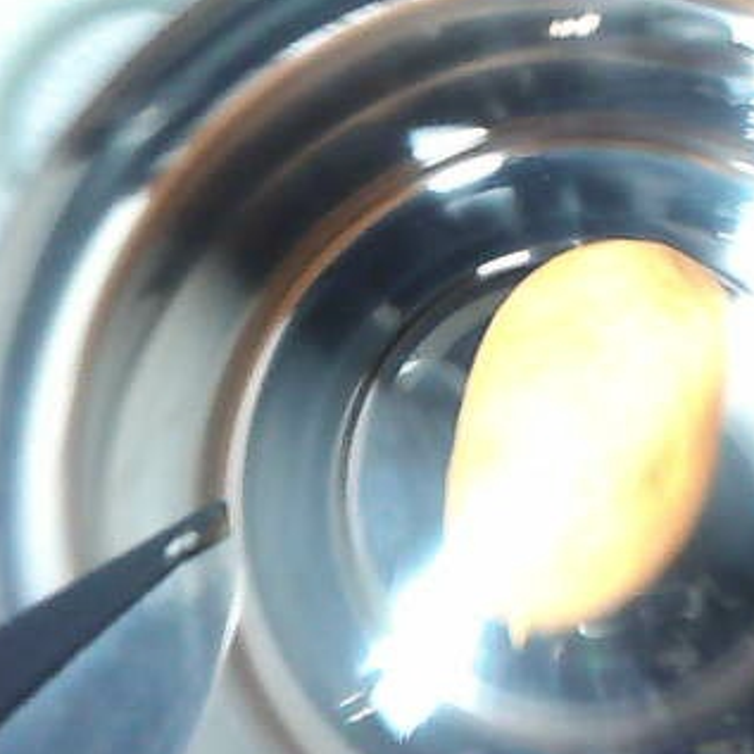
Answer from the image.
The width across the potato at 588,434 works out to 2.3 inches.
Seen from the camera, the potato at 588,434 lies at a depth of 8.8 inches.
The real-world length of the potato at 588,434 comes to approximately 3.5 inches.
